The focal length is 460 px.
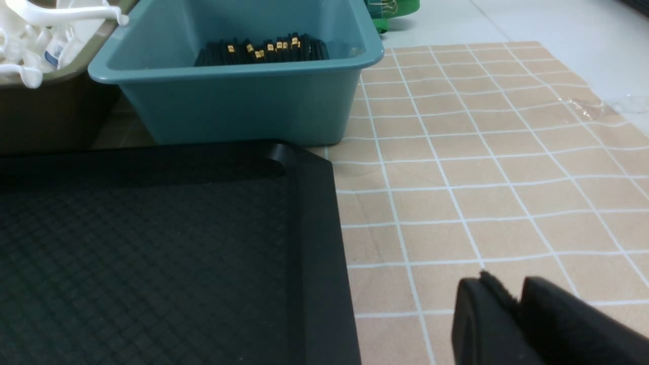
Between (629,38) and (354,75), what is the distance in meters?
0.477

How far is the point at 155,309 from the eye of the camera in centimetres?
27.3

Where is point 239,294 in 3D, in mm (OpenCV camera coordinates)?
(-58, 63, 281)

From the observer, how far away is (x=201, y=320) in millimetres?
267

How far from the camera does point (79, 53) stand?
0.368m

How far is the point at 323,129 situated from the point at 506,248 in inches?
7.18

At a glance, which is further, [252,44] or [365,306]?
[252,44]

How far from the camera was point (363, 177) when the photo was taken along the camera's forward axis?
15.10 inches

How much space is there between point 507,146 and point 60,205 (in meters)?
0.376

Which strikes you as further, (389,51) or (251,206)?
(389,51)

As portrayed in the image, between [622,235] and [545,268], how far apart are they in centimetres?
7.0

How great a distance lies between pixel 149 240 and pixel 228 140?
122 millimetres

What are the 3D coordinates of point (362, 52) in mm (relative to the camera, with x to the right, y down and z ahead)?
(23, -114, 379)

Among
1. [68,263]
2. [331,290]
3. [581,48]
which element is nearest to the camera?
[331,290]

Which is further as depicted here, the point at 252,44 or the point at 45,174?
the point at 252,44

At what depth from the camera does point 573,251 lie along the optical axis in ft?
1.025

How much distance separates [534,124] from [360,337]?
0.970ft

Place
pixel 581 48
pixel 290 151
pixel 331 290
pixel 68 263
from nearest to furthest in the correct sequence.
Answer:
1. pixel 331 290
2. pixel 68 263
3. pixel 290 151
4. pixel 581 48

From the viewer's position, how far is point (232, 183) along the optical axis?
375mm

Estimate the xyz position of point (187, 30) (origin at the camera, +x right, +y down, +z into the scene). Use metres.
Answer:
(-0.180, -0.197, 0.566)

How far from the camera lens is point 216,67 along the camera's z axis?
0.344 meters

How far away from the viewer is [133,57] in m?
0.399

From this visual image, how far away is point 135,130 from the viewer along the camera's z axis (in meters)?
0.448
